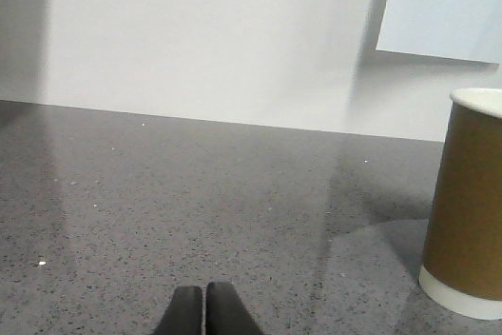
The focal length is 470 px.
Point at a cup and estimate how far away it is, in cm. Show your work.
Pixel: (468, 271)
Edge pixels: (467, 88), (467, 315)
Apparent size = 315 − 88 = 227 px
Real size ≈ 14.0 cm
Distance from the camera = focal length × real size / apparent size = 470 × 14.0 / 227 = 29.0 cm
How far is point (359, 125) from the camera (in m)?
0.656
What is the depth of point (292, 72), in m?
0.636
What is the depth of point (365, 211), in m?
0.419
